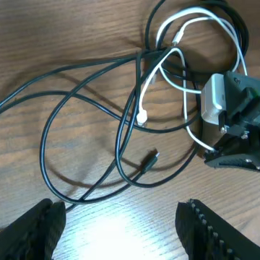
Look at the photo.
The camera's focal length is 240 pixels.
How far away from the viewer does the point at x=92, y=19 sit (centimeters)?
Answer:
28.6 cm
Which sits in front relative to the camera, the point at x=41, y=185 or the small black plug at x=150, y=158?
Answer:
the point at x=41, y=185
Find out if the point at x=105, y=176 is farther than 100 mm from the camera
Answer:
yes
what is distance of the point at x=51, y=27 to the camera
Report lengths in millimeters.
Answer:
271 mm
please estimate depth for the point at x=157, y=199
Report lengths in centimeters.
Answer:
29.6 cm
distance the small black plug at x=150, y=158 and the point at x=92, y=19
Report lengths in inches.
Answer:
7.3 in
